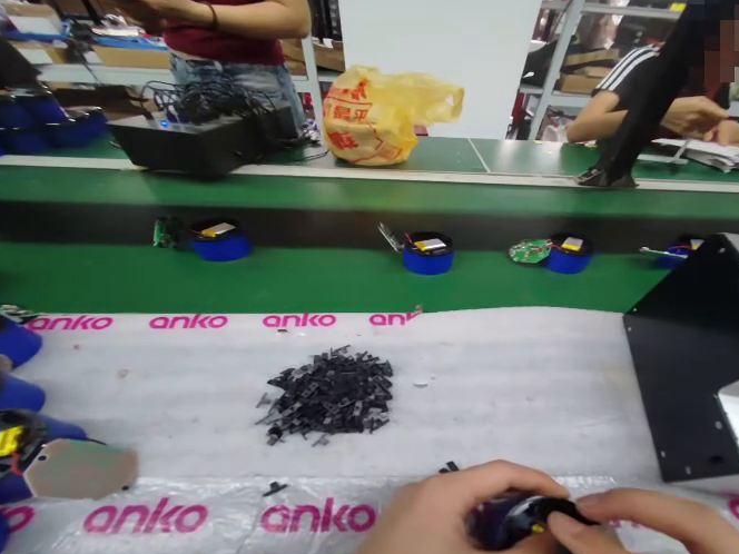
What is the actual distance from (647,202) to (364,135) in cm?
58.1

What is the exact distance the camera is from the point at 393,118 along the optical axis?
622 millimetres

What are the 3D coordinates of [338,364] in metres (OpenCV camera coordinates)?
(-0.023, 0.093, 0.283)

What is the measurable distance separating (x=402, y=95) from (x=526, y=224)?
38.1cm

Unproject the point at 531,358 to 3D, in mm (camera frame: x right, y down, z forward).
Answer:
(135, 91, 268)

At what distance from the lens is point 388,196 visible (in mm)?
658

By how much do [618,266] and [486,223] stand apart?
34.1 cm

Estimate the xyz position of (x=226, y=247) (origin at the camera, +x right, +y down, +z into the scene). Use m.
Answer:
(-0.159, -0.043, 0.433)

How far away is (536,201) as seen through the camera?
638mm

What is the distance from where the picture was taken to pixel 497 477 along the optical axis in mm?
162

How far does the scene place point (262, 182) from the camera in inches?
26.17

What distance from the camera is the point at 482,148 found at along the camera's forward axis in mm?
1665

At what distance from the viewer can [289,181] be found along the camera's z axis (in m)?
0.661

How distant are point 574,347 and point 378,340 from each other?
0.563ft

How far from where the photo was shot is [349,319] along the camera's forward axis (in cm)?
33.0

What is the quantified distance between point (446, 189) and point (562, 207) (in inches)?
9.36

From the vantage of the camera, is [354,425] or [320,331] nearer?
[354,425]

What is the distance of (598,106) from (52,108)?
3.653ft

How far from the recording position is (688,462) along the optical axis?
176 mm
